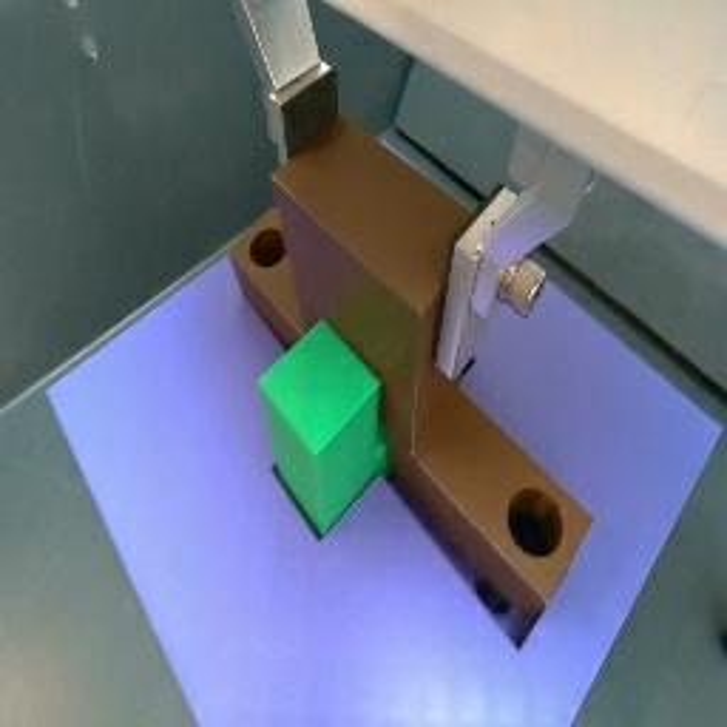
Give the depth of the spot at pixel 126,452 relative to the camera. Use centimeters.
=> 19.7
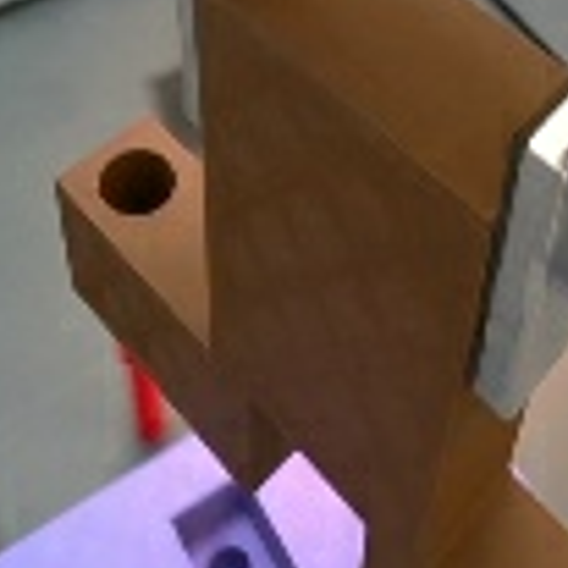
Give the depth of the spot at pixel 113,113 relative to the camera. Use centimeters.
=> 56.4
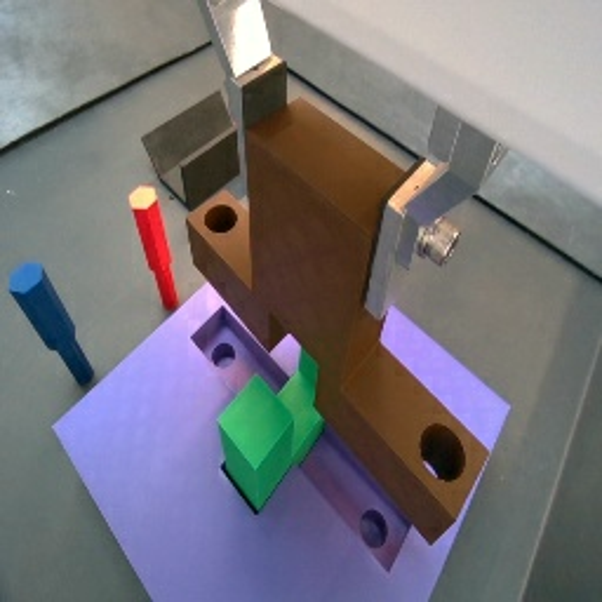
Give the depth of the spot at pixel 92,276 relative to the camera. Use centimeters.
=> 37.9
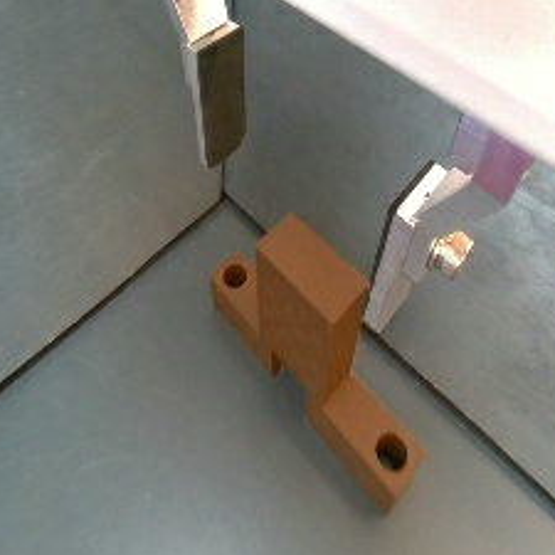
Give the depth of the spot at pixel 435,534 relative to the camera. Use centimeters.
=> 24.0
